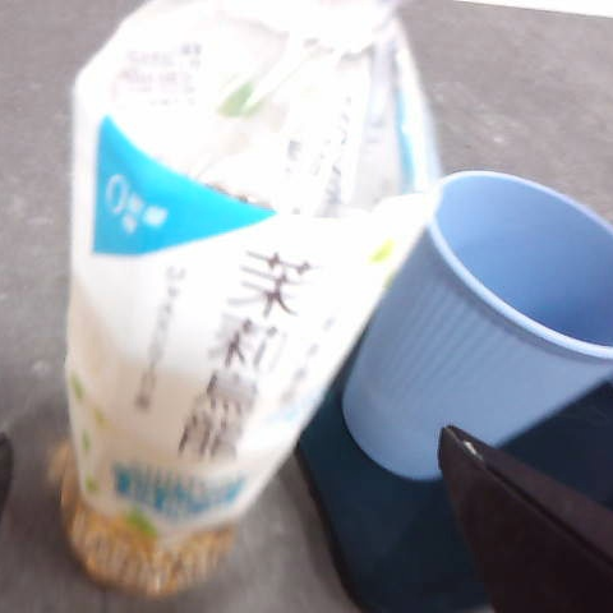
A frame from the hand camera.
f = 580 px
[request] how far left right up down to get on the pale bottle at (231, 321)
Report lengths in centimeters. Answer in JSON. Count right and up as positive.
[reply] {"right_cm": 0.0, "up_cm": 3.6}
